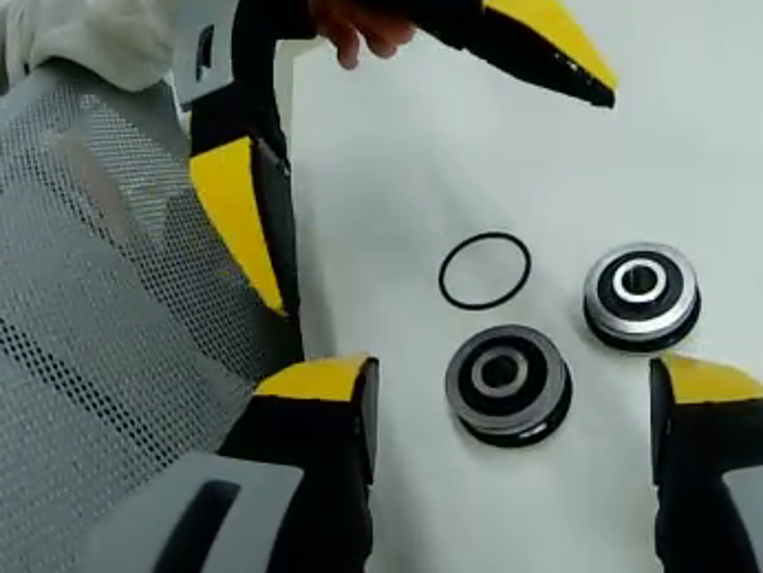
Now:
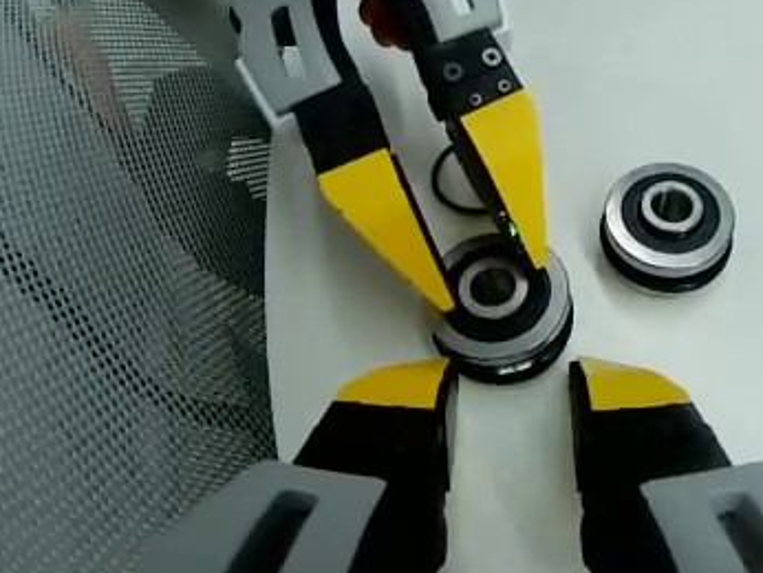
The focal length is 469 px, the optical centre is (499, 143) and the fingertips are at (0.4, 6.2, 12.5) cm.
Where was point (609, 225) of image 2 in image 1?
[589, 305]
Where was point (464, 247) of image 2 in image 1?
[474, 341]
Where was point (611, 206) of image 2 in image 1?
[589, 288]
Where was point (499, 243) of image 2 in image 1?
[502, 334]
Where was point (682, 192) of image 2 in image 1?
[647, 267]
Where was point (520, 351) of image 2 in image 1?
[526, 419]
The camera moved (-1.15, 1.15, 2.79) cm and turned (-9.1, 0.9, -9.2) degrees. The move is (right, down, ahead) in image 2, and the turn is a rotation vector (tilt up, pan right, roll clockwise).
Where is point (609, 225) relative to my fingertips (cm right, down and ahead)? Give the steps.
Match in image 1: (589, 305)
Lens distortion: small
Corrected for the turn = (589, 305) rotated by (9.1, -0.9, 9.2) degrees = (558, 236)
Disparity in x = 558 − 609 = -51 px
Pixels from centre = 558 − 499 = 59 px
Depth = (focal length × move right − pixels from centre × move ahead) / disparity = (469 × (-1.15) − 59 × 2.79) / (-51) = (-539.35 − 164.61) / (-51) = -703.96 / (-51) = 13.8 cm
Right of the camera = (x − centre x) × depth / focal length = (609 − 499) × 13.8 / 469 = 3.2 cm
Down from the camera = (y − centre y) × depth / focal length = (225 − 143) × 13.8 / 469 = 2.4 cm
Offset = (right, down, depth) − fingertips = (3.2, 2.4, 13.8) − (0.4, 6.2, 12.5) = (2.8, -3.8, 1.3) cm
If I closed now, would that point be between the fingertips? no
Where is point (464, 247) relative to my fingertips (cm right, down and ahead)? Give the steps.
Match in image 1: (474, 341)
Lens distortion: too large to triangulate
Depth by eye ≈ 13.5 cm
Right of the camera = (x − centre x) × depth / focal length = (464 − 499) × 13.5 / 469 = -1.0 cm
Down from the camera = (y − centre y) × depth / focal length = (247 − 143) × 13.5 / 469 = 3.0 cm
Offset = (right, down, depth) − fingertips = (-1.0, 3.0, 13.5) − (0.4, 6.2, 12.5) = (-1.4, -3.2, 1.0) cm
If I closed now, would that point be between the fingertips? no
